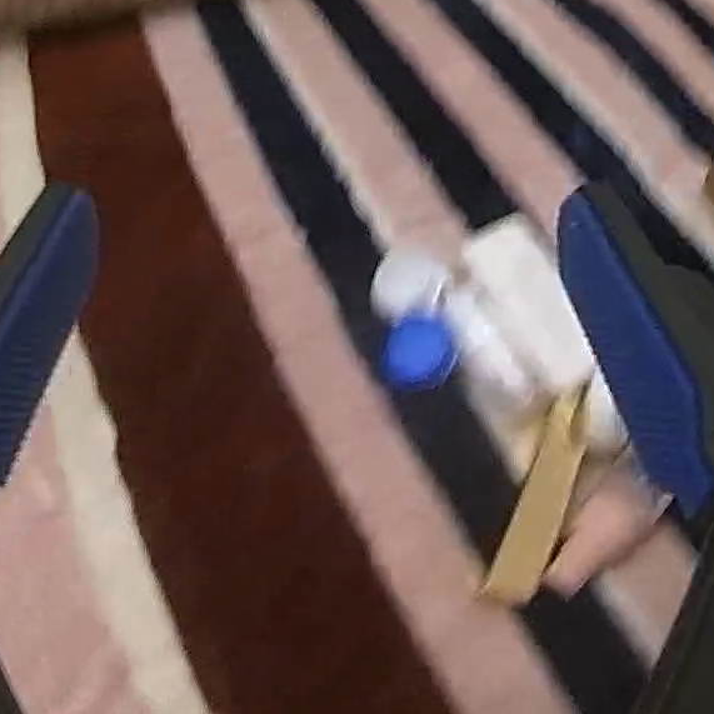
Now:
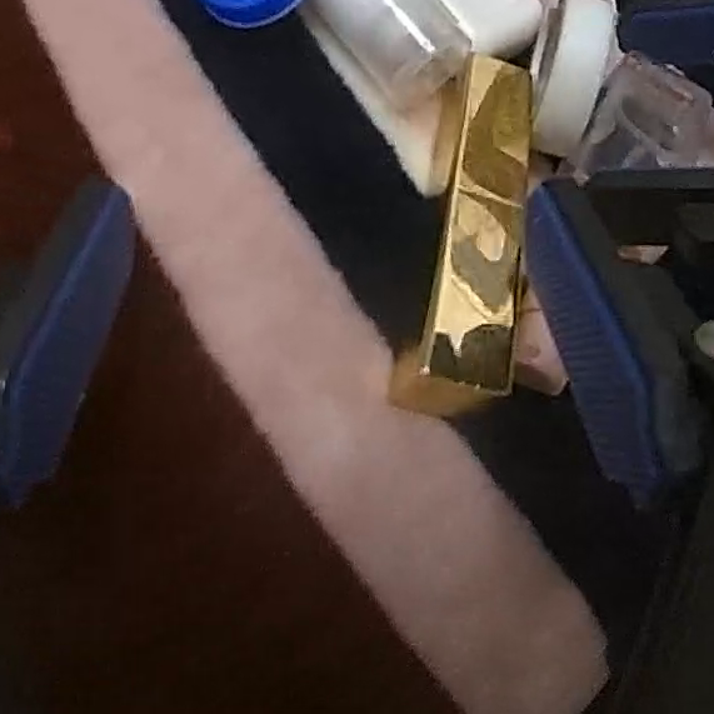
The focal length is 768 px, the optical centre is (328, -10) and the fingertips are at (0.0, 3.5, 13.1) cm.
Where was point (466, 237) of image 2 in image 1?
[529, 509]
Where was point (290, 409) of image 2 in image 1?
[422, 593]
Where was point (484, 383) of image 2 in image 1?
[524, 586]
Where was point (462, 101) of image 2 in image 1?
[547, 422]
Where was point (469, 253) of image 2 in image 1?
[530, 517]
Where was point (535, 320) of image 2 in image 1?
[565, 553]
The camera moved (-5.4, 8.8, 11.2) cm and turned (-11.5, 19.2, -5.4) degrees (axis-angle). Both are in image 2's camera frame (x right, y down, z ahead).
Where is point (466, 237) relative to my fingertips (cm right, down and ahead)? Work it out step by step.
Match in image 1: (529, 509)
Lens distortion: too large to triangulate
Depth by eye ≈ 14.7 cm
Right of the camera ≈ 2.8 cm
Down from the camera ≈ 5.0 cm
Offset = (right, down, depth) - fingertips = (2.8, 5.0, 14.7) - (0.0, 3.5, 13.1) = (2.8, 1.5, 1.6) cm
Between the fingers? no
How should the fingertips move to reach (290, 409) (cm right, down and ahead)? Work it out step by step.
Match in image 1: (422, 593)
Lens distortion: too large to triangulate
Depth by eye ≈ 12.5 cm
Right of the camera ≈ -0.7 cm
Down from the camera ≈ 7.6 cm
Offset = (right, down, depth) - fingertips = (-0.7, 7.6, 12.5) - (0.0, 3.5, 13.1) = (-0.7, 4.1, -0.6) cm
Between the fingers? no
